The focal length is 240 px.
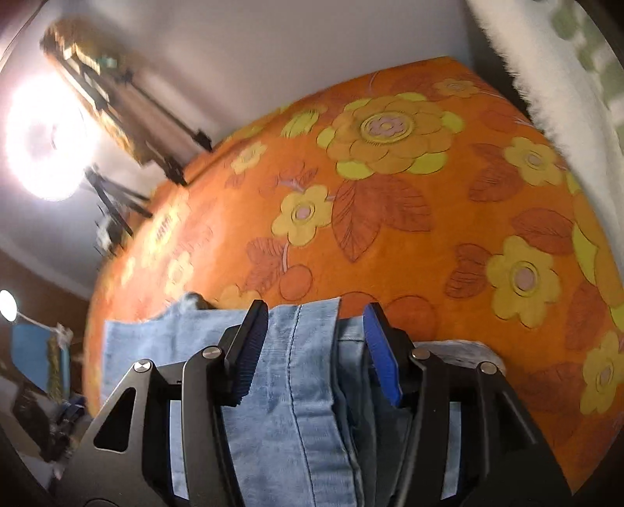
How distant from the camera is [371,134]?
24.4cm

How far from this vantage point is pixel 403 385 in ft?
0.206

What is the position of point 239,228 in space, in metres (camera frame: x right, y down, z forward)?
(-0.085, -0.021, 0.270)

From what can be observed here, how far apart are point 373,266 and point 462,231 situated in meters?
0.075

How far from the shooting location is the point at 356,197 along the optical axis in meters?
0.214

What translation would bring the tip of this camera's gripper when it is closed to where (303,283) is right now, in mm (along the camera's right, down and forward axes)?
(-9, -6, 69)

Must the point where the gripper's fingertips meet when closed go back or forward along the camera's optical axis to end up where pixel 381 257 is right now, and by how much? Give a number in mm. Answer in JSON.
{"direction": "forward", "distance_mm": 48}

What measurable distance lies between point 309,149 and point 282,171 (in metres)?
0.042

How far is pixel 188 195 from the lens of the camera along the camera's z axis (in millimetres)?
383

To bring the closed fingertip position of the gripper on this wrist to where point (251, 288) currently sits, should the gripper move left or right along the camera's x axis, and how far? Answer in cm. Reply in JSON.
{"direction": "left", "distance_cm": 5.8}

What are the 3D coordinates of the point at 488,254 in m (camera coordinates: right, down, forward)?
(0.125, 0.006, 0.139)

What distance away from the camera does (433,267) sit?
155 mm

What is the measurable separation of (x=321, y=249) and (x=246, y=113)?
33.6cm

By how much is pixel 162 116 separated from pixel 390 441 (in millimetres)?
553

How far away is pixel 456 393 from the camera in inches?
2.28

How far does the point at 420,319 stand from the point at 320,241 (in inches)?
4.16

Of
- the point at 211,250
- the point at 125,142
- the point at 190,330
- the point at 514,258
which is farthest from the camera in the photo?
the point at 125,142

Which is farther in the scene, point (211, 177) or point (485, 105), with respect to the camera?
point (211, 177)

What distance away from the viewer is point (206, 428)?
0.042 m

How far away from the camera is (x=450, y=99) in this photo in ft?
0.715

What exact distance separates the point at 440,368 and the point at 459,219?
13.5cm

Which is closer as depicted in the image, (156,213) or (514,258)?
(514,258)

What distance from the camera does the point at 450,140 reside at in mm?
194

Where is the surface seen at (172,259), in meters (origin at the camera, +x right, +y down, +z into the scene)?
(-0.208, 0.020, 0.316)

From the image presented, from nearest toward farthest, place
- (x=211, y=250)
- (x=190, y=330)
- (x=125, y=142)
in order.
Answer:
(x=190, y=330) < (x=211, y=250) < (x=125, y=142)

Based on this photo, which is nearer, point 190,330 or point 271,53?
point 190,330

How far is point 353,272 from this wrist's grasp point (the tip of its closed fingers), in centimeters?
6.3
